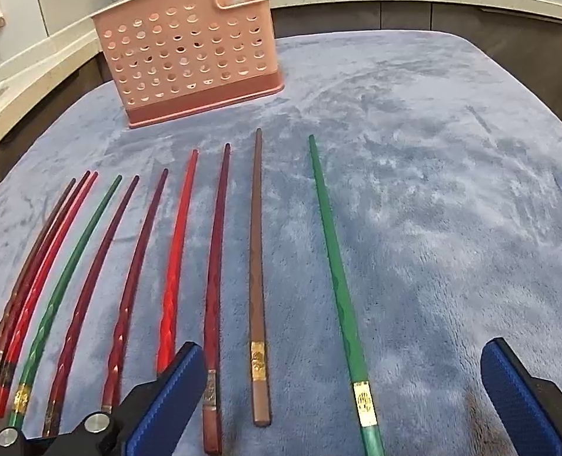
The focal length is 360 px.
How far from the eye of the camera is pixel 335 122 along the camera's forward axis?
30.2 centimetres

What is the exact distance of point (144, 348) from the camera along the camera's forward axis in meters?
0.180

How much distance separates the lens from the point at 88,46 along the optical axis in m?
0.704

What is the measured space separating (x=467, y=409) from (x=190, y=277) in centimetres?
16.2

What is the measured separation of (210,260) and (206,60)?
23.6cm

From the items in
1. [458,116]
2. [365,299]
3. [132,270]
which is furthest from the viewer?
[458,116]

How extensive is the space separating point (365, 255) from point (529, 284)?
91 mm

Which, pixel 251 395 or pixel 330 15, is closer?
pixel 251 395

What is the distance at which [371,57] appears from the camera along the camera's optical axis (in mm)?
419

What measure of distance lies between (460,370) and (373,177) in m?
0.143

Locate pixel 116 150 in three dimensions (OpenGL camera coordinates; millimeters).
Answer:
(-179, 84, -358)

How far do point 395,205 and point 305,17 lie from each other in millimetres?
675

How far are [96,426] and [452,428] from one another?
0.128m

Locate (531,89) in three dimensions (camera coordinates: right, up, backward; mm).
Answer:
(668, 402, -781)

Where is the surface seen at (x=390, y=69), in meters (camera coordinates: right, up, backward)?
(0.120, 0.188, -0.383)

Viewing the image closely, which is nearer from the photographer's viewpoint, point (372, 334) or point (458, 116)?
point (372, 334)

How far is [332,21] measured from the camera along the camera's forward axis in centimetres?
72.0

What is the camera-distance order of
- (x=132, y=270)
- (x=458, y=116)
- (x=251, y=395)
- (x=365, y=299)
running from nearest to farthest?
(x=251, y=395) < (x=365, y=299) < (x=132, y=270) < (x=458, y=116)

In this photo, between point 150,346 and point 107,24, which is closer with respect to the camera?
point 150,346

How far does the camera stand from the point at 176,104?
0.375 metres

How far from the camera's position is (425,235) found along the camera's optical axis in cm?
19.3

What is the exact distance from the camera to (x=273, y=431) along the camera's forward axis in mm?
137

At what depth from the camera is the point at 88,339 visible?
0.191m
